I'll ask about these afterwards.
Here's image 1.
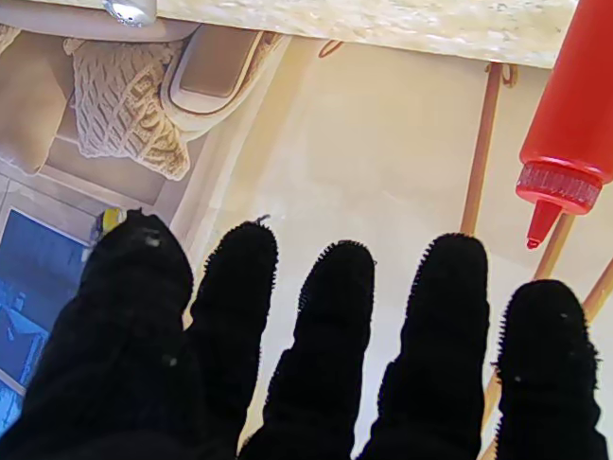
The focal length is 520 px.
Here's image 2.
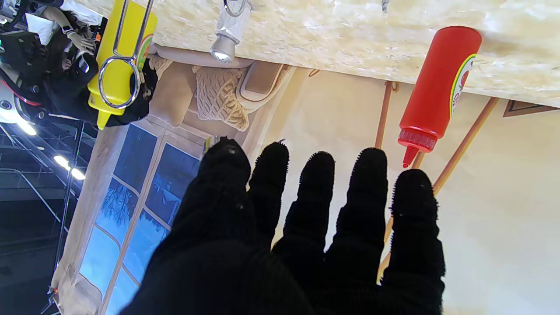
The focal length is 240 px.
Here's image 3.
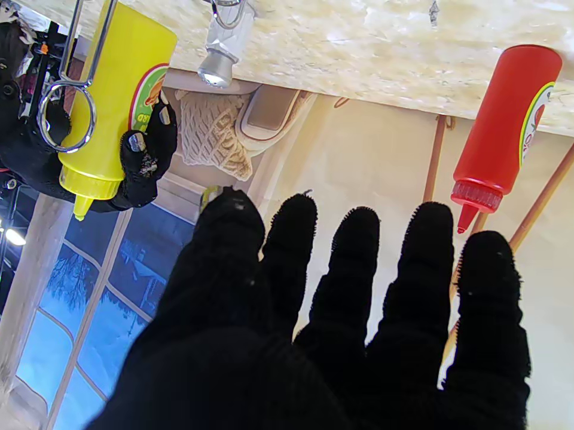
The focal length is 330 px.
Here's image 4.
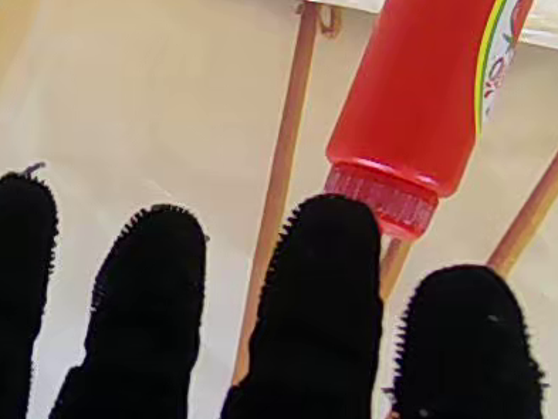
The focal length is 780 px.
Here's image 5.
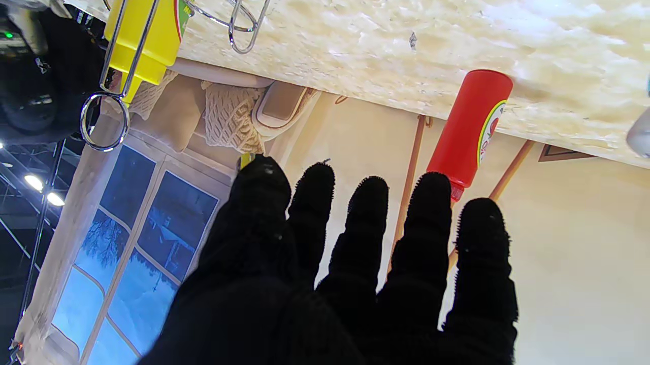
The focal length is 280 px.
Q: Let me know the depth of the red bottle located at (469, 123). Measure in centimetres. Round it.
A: From the lens, the red bottle located at (469, 123) is about 28 centimeters away.
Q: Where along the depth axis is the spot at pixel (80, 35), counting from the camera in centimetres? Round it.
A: From the lens, the spot at pixel (80, 35) is about 18 centimeters away.
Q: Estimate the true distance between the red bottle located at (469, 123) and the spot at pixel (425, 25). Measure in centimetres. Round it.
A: The spot at pixel (425, 25) lies at a distance from the red bottle located at (469, 123) of about 10 centimeters.
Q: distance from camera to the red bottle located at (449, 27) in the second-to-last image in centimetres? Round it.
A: The camera is separated from the red bottle located at (449, 27) in the second-to-last image by 30 centimeters.
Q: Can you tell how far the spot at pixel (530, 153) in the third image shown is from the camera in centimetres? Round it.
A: The distance between the lens and the spot at pixel (530, 153) in the third image shown is 42 centimeters.
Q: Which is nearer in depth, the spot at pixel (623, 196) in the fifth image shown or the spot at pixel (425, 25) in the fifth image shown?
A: Between the spot at pixel (623, 196) in the fifth image shown and the spot at pixel (425, 25) in the fifth image shown, the one that comes first in depth is the spot at pixel (425, 25) in the fifth image shown.
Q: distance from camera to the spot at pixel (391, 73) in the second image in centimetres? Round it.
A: The distance between the lens and the spot at pixel (391, 73) in the second image is 42 centimeters.
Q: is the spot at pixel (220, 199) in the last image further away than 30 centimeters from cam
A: yes
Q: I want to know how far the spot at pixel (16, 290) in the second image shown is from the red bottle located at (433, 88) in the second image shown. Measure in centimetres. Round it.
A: The vector from the spot at pixel (16, 290) in the second image shown to the red bottle located at (433, 88) in the second image shown has a length of 303 centimeters.
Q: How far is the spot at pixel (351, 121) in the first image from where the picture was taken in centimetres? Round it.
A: The scene depth at the spot at pixel (351, 121) in the first image is 56 centimeters.
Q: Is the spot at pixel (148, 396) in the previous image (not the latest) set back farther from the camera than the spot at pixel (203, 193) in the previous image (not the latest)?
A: no
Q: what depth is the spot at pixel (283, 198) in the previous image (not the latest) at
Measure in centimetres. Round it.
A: The camera sees the spot at pixel (283, 198) in the previous image (not the latest) at a depth of 53 centimeters.
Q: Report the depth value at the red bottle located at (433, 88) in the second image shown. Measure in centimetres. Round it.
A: The red bottle located at (433, 88) in the second image shown has a depth from the camera of 26 centimeters.
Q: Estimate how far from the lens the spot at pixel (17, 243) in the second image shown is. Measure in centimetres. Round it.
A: The spot at pixel (17, 243) in the second image shown lies at roughly 216 centimeters from the camera.
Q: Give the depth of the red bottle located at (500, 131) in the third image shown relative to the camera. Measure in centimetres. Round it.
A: The distance from the camera to the red bottle located at (500, 131) in the third image shown is 26 centimeters.
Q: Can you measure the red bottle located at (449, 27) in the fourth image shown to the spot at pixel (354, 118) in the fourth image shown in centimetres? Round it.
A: The estimated distance from the spot at pixel (354, 118) in the fourth image shown to the red bottle located at (449, 27) in the fourth image shown is 4 centimeters.
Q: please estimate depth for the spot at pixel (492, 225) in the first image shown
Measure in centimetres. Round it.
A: From the lens, the spot at pixel (492, 225) in the first image shown is about 50 centimeters away.
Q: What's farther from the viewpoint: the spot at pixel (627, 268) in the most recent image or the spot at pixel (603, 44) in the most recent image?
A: As for the spot at pixel (627, 268) in the most recent image and the spot at pixel (603, 44) in the most recent image, the farther away is the spot at pixel (627, 268) in the most recent image.
